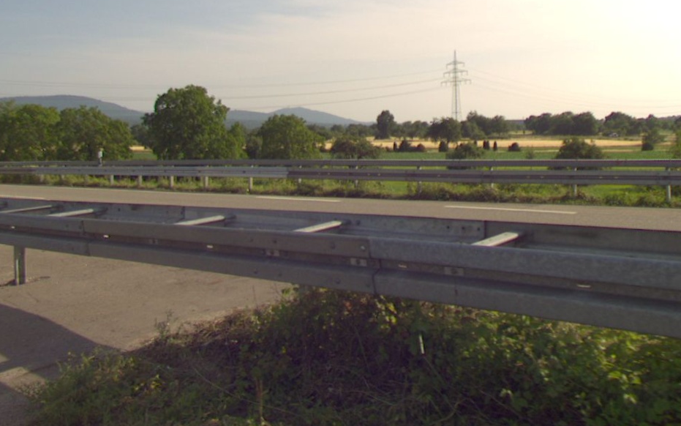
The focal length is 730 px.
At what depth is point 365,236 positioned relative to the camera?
1045 centimetres

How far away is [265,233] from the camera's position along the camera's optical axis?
11157 millimetres

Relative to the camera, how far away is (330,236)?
10795mm

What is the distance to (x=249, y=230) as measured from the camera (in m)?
11.6

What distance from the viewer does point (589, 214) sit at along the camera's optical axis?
557 inches

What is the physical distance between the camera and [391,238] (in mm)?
10262

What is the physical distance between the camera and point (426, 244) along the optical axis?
31.4ft

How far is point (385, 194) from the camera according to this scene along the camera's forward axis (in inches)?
858

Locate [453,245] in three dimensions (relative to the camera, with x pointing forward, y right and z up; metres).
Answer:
(9.36, 1.46, -0.38)

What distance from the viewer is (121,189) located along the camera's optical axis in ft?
91.2
